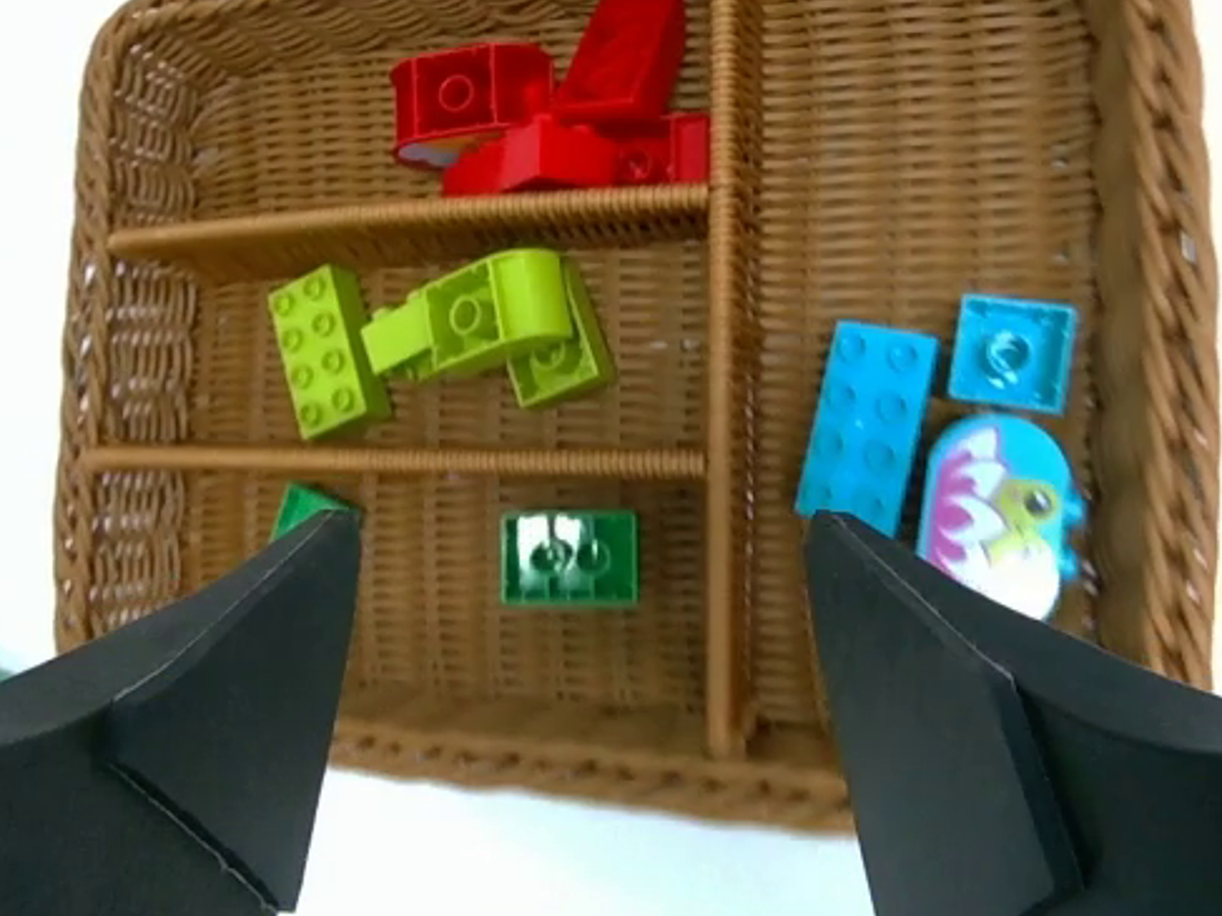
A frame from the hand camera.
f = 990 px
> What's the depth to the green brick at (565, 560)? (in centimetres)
~35 cm
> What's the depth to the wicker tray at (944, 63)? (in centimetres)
~33 cm
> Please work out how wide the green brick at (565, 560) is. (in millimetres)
~32 mm
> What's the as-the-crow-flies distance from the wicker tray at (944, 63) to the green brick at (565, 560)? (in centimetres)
~21 cm
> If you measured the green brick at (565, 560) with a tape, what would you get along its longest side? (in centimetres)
~5 cm
